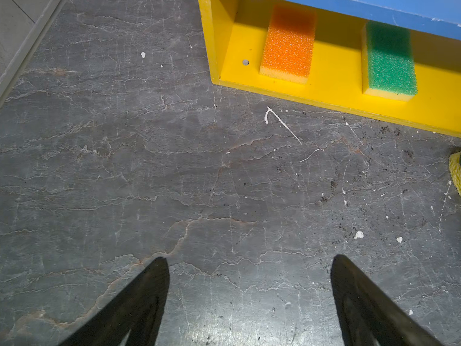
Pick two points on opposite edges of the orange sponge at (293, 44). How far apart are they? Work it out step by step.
Real size ~ 6.9 cm
Edge pixels: (265, 38), (313, 49)
Size in pixels = sqrt((313 - 265)**2 + (49 - 38)**2) = 49 px
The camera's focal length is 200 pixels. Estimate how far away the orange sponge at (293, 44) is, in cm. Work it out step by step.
Depth = focal length * real size / size in pixels = 200 * 6.9 / 49 = 28.2 cm
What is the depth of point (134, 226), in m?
0.235
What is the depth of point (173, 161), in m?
0.261
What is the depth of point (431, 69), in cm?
32.2
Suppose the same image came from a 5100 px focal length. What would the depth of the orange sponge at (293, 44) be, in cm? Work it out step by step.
Depth = focal length * real size / size in pixels = 5100 * 6.9 / 49 = 718.2 cm
